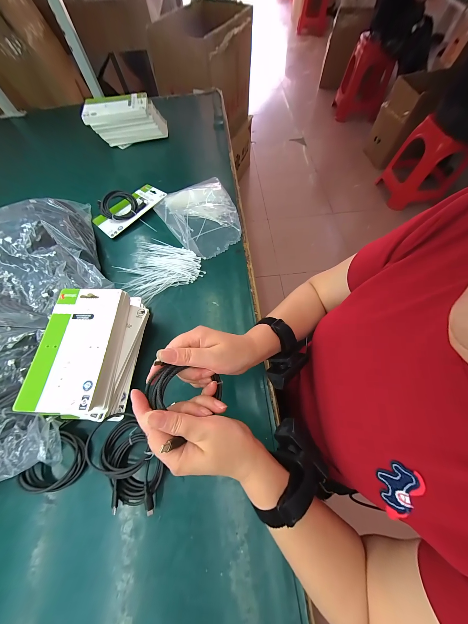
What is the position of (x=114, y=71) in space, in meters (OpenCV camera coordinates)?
(-0.877, -1.771, 1.516)

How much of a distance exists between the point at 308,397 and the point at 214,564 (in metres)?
0.249

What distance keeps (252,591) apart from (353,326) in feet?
1.146

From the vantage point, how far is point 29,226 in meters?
0.376

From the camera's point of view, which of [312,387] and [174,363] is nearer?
[174,363]

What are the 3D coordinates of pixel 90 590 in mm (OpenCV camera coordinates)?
(-182, 353, 261)

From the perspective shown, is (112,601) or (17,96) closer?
(112,601)

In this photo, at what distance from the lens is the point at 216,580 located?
0.260m

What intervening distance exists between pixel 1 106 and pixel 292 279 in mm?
1438

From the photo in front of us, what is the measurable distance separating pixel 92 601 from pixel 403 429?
42.3cm

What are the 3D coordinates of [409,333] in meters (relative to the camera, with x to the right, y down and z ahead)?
(0.165, 0.021, 0.194)

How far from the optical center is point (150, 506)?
0.924 ft

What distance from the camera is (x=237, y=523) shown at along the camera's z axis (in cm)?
28.2

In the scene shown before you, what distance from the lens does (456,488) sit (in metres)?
0.152

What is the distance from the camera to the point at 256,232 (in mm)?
1599

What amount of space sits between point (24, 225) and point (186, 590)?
0.609m

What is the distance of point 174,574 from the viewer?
10.37 inches

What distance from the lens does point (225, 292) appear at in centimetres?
42.8

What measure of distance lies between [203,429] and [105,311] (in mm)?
238

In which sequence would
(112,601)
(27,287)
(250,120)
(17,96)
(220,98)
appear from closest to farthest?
1. (112,601)
2. (27,287)
3. (220,98)
4. (17,96)
5. (250,120)

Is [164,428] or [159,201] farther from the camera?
[159,201]

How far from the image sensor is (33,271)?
0.366 m

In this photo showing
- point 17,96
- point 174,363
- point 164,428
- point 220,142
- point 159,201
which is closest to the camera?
point 164,428
